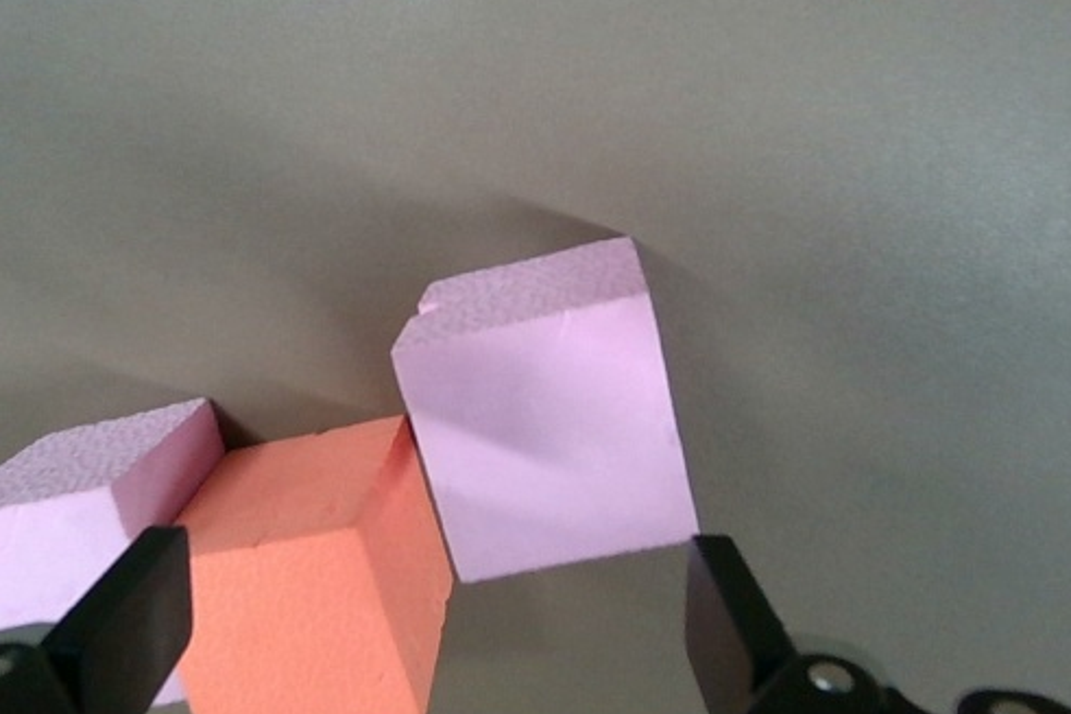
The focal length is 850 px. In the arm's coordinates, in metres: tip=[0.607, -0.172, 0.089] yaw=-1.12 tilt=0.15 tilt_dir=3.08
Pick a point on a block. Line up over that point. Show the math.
Block: at (526, 363)
Going straight down, the gripper lands at: (460, 488)
Offset right in the picture: about 0.016 m
Offset up in the picture: about 0.031 m
Picture right, in the arm's axes = (cos(yaw), sin(yaw)) = (cos(-1.12), sin(-1.12)) = (0.436, -0.900)
Picture up, in the arm's axes = (-sin(yaw), cos(yaw)) = (0.900, 0.436)
Move = offset right * picture right + offset up * picture up = 0.016 * (0.436, -0.900) + 0.031 * (0.900, 0.436) = (0.035, -0.001) m
Target = tip + move = (0.607, -0.172) + (0.035, -0.001) = (0.642, -0.173) m
Distance to move = sqrt(0.035^2 + (-0.001)^2) = 0.035 m
Lined up already (within 0.02 m)? 0.035 >= 0.02, so no
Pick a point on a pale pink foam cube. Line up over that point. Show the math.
Pale pink foam cube: at (22, 542)
Going straight down, the gripper lands at: (460, 488)
Offset right in the picture: about -0.114 m
Offset up in the picture: about -0.019 m
Picture right, in the arm's axes = (cos(yaw), sin(yaw)) = (cos(-1.12), sin(-1.12)) = (0.436, -0.900)
Picture up, in the arm's axes = (-sin(yaw), cos(yaw)) = (0.900, 0.436)
Move = offset right * picture right + offset up * picture up = -0.114 * (0.436, -0.900) + (-0.019) * (0.900, 0.436) = (-0.067, 0.094) m
Target = tip + move = (0.607, -0.172) + (-0.067, 0.094) = (0.540, -0.078) m
Distance to move = sqrt((-0.067)^2 + 0.094^2) = 0.115 m
Lined up already (within 0.02 m)? 0.115 >= 0.02, so no
